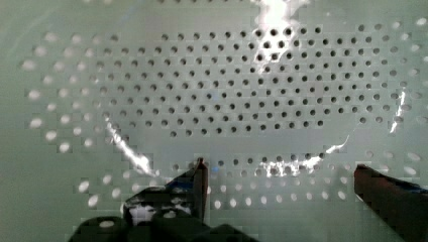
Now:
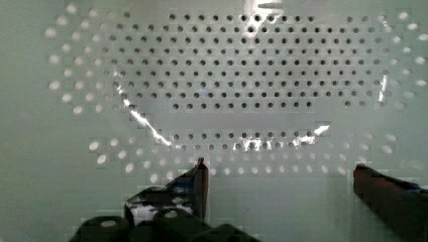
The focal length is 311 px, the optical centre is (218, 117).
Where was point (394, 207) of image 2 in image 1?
on the gripper
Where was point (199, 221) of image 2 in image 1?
on the gripper
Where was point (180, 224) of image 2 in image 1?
on the gripper
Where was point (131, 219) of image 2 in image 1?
on the gripper
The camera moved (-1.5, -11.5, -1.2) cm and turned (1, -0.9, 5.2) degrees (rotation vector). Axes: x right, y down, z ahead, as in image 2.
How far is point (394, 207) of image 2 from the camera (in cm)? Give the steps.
In image 1: it moves with the camera, so can't triangulate
Depth ≈ 13.5 cm
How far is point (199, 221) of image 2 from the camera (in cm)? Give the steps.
In image 1: it moves with the camera, so can't triangulate
Depth ≈ 10.1 cm
